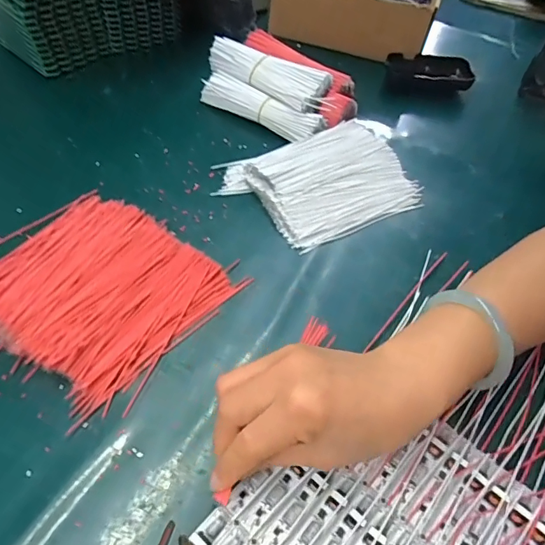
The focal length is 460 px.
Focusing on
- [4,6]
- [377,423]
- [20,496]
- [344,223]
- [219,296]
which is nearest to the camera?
[377,423]

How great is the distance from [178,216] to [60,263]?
0.118 m

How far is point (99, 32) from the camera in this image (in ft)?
1.880

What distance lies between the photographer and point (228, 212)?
45.1cm

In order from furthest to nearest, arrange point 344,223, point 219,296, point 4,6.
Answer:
point 4,6 > point 344,223 > point 219,296

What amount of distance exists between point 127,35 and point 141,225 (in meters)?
0.341

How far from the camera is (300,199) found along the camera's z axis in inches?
17.69

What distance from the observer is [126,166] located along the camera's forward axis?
0.472m

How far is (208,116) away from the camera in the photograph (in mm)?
549

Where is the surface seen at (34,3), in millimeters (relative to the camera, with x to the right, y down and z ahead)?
(-261, -296, 498)

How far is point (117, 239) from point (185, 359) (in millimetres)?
121

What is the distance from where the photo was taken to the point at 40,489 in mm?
287

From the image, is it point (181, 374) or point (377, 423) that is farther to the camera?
point (181, 374)

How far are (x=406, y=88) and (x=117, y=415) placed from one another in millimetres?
502

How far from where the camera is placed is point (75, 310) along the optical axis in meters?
0.345

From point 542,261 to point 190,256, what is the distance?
276mm

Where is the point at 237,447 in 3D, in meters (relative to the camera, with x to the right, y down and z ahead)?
(-0.019, 0.097, 0.254)

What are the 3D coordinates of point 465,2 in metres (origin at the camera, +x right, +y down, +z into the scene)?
(0.321, -0.449, 0.771)

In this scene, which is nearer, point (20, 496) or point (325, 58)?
point (20, 496)

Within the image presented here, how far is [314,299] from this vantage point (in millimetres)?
398

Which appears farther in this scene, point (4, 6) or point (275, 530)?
point (4, 6)

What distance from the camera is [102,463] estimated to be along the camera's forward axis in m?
0.298

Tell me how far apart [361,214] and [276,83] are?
7.54 inches
